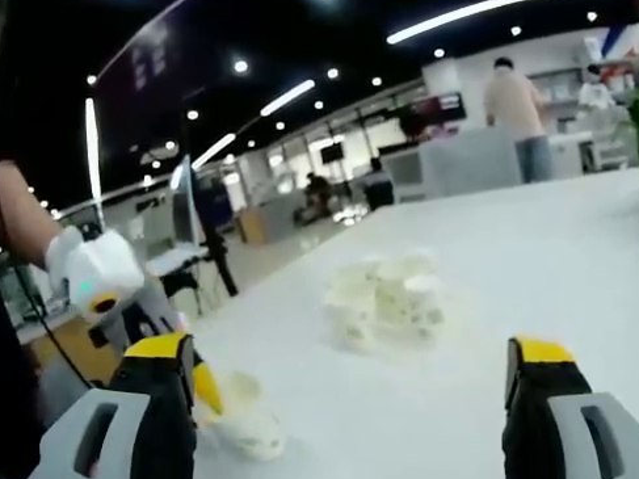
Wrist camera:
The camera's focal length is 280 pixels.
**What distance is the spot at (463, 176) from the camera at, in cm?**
It's roughly 107 cm from the lens.

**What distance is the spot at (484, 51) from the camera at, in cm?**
It's roughly 342 cm from the lens.

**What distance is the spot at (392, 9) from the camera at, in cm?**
It's roughly 249 cm from the lens.

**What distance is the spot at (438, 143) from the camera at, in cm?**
It's roughly 112 cm from the lens.

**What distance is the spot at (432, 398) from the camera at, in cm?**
It's roughly 24 cm from the lens.

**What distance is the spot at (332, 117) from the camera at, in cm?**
It's roughly 523 cm from the lens.

